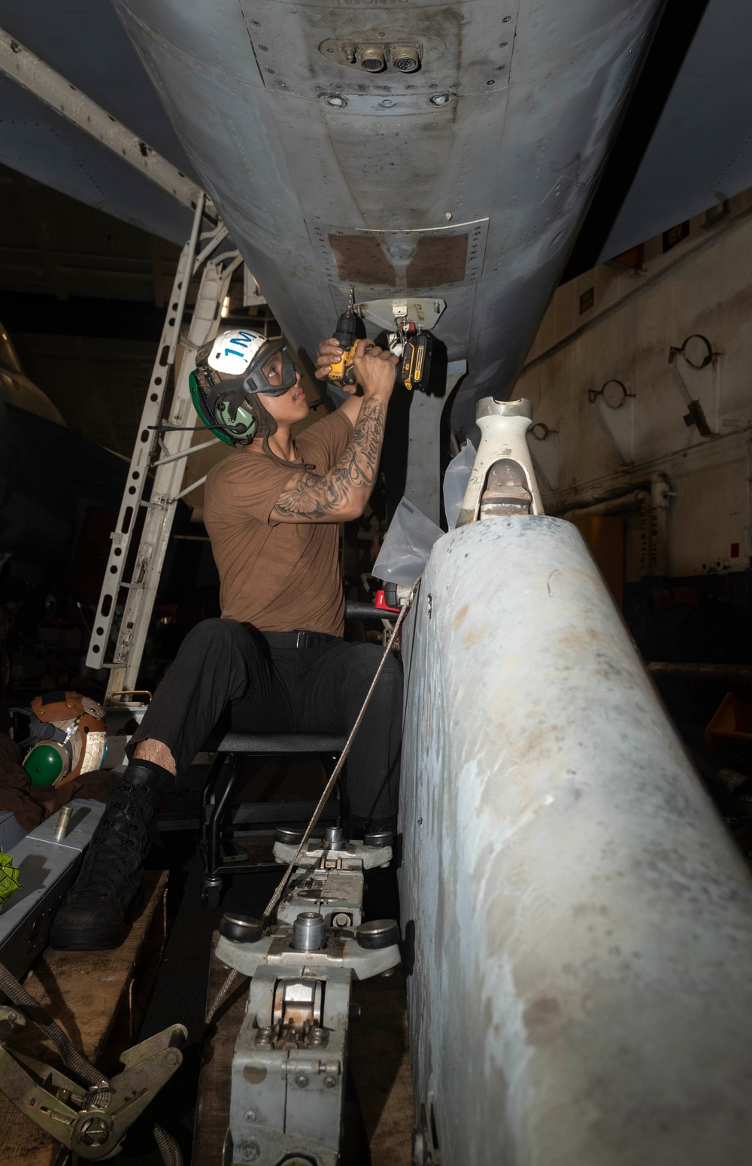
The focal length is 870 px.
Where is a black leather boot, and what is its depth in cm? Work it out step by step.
Position in the image: (111, 864)
Endpoints: (78, 951), (150, 761)
Span in pixels = sqrt((150 - 78)^2 + (951 - 761)^2) = 203 px
Actual span ≈ 41.5 cm
Distance = focal length * actual span / span in pixels = 870 * 41.5 / 203 = 177.9 cm
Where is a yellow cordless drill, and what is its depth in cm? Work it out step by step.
Position in the image: (345, 345)
Endpoints: (342, 384), (351, 288)
Span in pixels = sqrt((351 - 342)^2 + (384 - 288)^2) = 96 px
Actual span ≈ 25.6 cm
Distance = focal length * actual span / span in pixels = 870 * 25.6 / 96 = 232.0 cm
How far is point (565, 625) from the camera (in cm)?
105.7
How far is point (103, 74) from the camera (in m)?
2.983
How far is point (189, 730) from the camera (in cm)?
190.7
